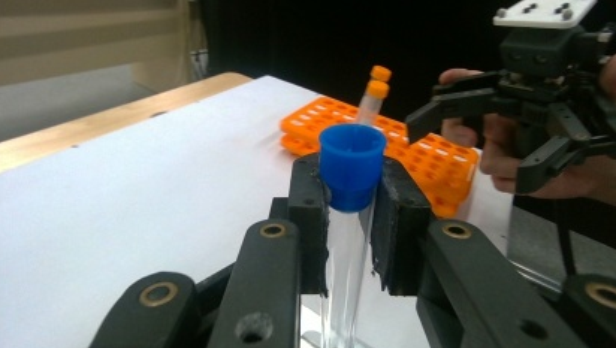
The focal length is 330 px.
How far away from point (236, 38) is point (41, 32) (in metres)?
0.75

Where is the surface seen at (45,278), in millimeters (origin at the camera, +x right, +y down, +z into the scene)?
(-210, 84, 259)

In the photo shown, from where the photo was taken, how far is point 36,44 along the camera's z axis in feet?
4.20

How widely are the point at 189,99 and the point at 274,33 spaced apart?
3.120ft

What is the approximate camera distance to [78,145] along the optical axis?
40.9cm

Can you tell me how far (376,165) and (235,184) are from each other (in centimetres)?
31.7

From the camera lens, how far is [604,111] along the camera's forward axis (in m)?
0.22

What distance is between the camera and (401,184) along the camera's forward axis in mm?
86

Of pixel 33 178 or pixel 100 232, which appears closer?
pixel 100 232

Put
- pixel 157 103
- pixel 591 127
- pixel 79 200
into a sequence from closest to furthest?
pixel 591 127 < pixel 79 200 < pixel 157 103

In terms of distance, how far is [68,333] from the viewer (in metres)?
0.23

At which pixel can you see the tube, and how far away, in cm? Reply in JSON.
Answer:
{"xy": [346, 259], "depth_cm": 9.4}

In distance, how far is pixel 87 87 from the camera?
6.597 feet

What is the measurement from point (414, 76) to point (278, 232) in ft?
3.68

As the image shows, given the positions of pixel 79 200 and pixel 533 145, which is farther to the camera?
pixel 79 200

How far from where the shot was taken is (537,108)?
239mm

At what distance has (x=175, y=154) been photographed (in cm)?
42.0

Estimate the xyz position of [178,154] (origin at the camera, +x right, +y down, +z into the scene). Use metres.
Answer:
(-0.167, -0.025, 0.421)
